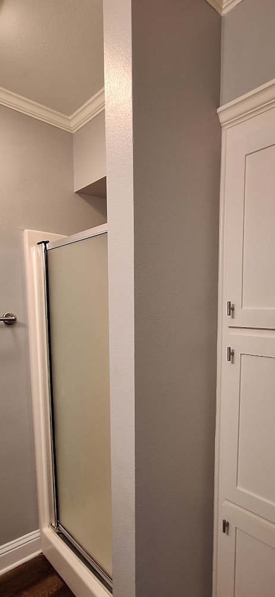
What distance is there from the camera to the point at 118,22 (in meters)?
1.00

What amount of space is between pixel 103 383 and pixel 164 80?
3.40 feet

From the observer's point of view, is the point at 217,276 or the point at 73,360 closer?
the point at 217,276

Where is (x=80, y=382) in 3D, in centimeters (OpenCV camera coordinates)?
(-26, 40, 153)

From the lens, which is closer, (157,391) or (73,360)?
(157,391)

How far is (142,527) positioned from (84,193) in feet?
5.65

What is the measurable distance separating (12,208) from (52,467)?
1.36 metres

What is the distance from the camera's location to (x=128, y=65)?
955 mm

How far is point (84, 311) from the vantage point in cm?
149

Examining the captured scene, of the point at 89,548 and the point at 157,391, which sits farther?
the point at 89,548

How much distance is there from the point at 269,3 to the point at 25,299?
4.88 ft

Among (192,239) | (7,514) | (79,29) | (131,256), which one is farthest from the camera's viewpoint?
(7,514)

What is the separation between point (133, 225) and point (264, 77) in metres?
0.65

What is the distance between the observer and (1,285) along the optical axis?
1.73 meters

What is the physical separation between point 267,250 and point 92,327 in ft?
2.47

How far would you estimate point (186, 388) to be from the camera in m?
1.08

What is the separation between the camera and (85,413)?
1.50 m

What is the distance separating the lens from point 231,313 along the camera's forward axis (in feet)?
3.82

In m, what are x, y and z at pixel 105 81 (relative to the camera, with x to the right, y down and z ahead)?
(-0.09, -0.59, 1.04)

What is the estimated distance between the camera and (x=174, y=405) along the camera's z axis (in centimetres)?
104

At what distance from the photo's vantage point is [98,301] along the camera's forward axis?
54.9 inches

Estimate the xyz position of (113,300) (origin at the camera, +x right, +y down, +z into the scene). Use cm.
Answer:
(-7, 1, 101)

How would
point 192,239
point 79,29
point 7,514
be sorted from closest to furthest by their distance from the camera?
1. point 192,239
2. point 79,29
3. point 7,514
